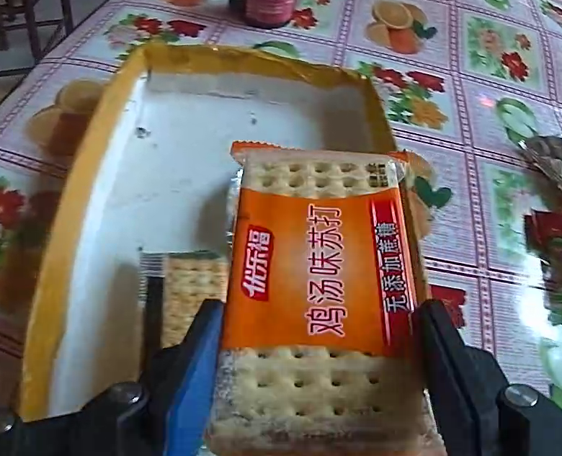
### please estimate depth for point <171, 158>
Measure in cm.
About 29.5 cm

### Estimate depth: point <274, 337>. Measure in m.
About 0.110 m

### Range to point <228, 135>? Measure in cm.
About 31.5 cm

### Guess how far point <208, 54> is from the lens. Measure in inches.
About 12.3 in

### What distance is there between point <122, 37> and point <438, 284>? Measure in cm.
About 35.1 cm

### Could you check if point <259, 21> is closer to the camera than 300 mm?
Nope

